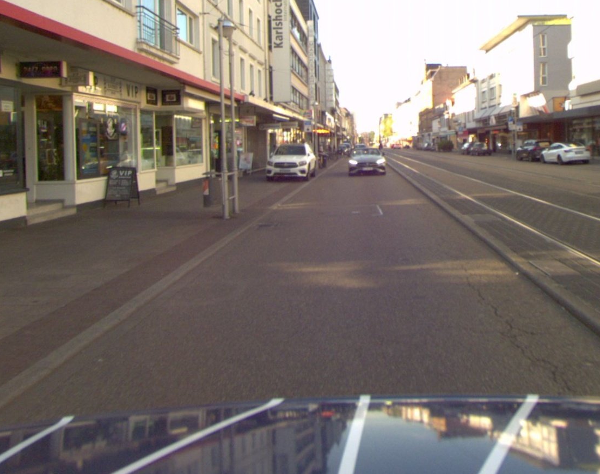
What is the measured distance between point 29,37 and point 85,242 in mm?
3590

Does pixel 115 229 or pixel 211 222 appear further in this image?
pixel 211 222

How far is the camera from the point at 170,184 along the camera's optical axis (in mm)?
17909

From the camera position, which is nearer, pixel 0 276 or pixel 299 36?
pixel 0 276

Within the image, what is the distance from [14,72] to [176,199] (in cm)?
666

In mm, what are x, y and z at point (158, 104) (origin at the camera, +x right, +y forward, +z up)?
(-4267, 15611, 4139)

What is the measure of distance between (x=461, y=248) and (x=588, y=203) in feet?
18.9

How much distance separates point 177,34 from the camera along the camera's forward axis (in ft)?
58.7

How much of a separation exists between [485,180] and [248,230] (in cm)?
1151

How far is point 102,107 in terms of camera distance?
12859mm

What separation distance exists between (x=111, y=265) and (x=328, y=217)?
5.01 metres

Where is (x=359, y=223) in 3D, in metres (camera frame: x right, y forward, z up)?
(1.30, 10.40, 0.31)

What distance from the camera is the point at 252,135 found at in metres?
28.5

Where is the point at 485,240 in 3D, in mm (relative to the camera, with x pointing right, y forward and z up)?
(3033, 7792, -60)

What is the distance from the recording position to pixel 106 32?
1283cm

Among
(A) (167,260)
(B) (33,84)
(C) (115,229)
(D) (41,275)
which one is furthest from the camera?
(C) (115,229)

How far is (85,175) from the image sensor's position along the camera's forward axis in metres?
15.0

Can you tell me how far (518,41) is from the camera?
47.4m

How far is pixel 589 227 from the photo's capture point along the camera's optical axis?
330 inches

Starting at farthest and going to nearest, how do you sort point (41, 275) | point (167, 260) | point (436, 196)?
point (436, 196) → point (167, 260) → point (41, 275)

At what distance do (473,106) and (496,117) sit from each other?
36.7ft

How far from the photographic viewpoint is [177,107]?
15.6 m

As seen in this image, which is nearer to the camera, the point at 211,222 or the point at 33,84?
the point at 33,84
